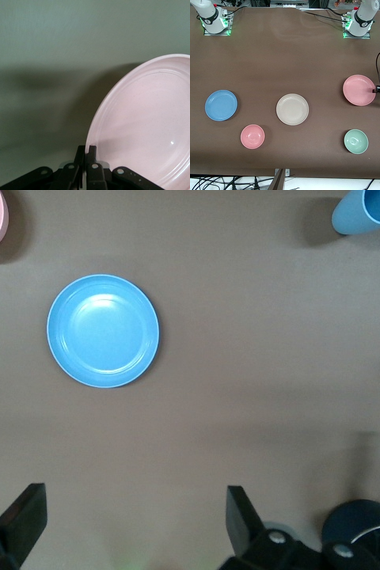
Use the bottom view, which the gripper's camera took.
Q: What distance along the pointing axis separates the jaws from the blue plate at pixel (103, 331)?
(a) 32 inches
(b) 16 inches
A: b
Q: Give the lateral move that would center the gripper on the blue plate at pixel (103, 331).
(a) right: 3 inches
(b) left: 3 inches
A: b
Q: Where is the blue plate at pixel (103, 331) vertically relative to where my hand is pointing, in the wrist camera image?
(a) up: 4 inches
(b) down: 4 inches
A: a
